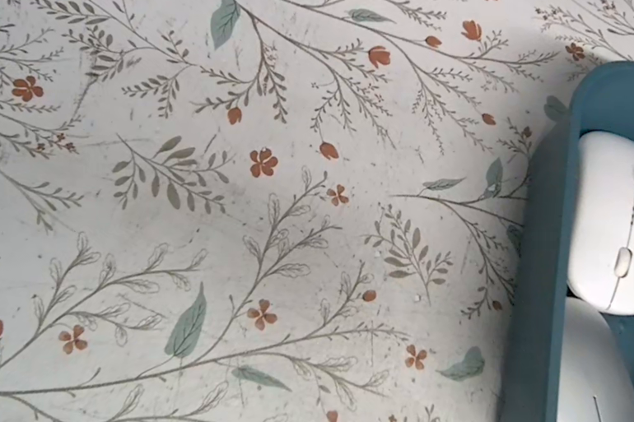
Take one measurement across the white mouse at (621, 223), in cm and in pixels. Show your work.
True size ~ 9.9 cm
Edge pixels: (613, 313), (629, 140)
Size in pixels = sqrt((629 - 613)**2 + (313 - 140)**2) = 174 px
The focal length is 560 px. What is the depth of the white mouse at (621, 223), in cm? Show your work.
Distance from the camera = focal length * true size / size in pixels = 560 * 9.9 / 174 = 31.9 cm
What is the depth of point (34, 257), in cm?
26.4
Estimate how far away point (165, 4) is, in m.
0.330
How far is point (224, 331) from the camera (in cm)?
27.3
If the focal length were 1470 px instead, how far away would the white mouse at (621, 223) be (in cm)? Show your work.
Distance from the camera = focal length * true size / size in pixels = 1470 * 9.9 / 174 = 83.6 cm
